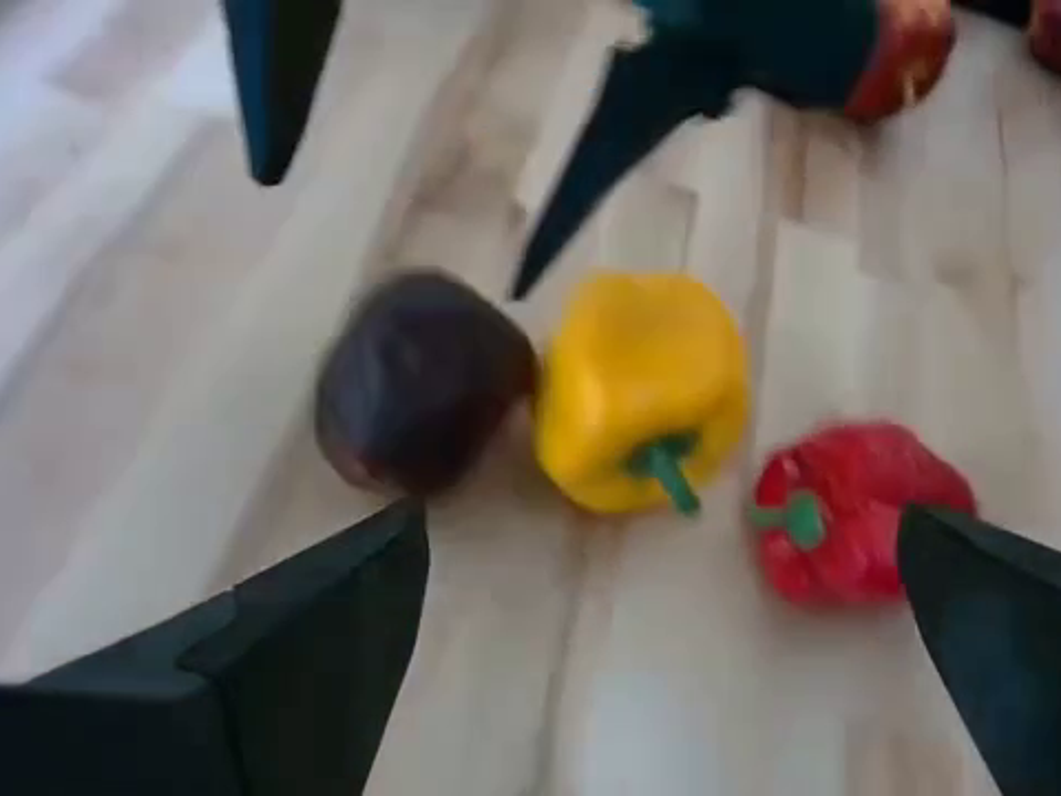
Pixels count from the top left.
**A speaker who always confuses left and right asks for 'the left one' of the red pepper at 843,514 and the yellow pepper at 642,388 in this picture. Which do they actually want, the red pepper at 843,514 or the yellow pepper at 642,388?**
The red pepper.

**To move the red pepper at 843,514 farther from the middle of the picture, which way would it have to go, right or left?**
Right.

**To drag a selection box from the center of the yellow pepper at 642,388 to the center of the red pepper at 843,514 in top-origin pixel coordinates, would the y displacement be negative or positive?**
Positive.

